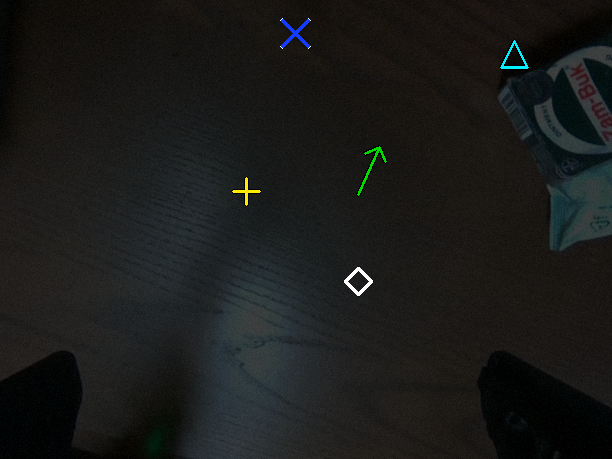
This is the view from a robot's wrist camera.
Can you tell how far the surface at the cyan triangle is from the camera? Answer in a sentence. The surface at the cyan triangle appears at a camera distance of 24.7 cm.
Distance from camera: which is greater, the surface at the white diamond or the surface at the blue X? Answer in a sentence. Between the surface at the white diamond and the surface at the blue X, the one lying at greater depth is the surface at the white diamond.
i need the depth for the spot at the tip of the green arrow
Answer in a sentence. The spot at the tip of the green arrow sits 26.4 cm from the camera.
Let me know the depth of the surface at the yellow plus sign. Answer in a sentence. Relative to the camera, the surface at the yellow plus sign sits at a depth of 27.1 cm.
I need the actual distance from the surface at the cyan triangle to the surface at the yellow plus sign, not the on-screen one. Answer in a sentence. The 3D distance between the surface at the cyan triangle and the surface at the yellow plus sign comes to 17.8 cm.
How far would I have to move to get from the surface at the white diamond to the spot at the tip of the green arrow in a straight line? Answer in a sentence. In the real scene, the surface at the white diamond and the spot at the tip of the green arrow are separated by 9.5 cm, point to point.
